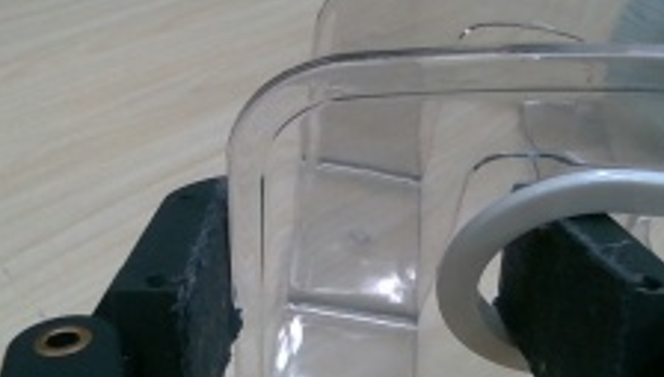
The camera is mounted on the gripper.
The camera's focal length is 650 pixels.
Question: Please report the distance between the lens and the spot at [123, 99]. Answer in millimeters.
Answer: 323 millimeters or so.

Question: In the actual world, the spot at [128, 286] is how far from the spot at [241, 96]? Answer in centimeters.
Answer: 27.1 centimeters

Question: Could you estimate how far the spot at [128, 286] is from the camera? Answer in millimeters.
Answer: The camera is 72 millimeters from the spot at [128, 286].

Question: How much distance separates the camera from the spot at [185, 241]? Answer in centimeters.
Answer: It's about 8.2 centimeters away.

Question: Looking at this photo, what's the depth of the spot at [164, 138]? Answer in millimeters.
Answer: Roughly 301 millimeters from the viewpoint.

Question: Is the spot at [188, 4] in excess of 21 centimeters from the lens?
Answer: Yes.

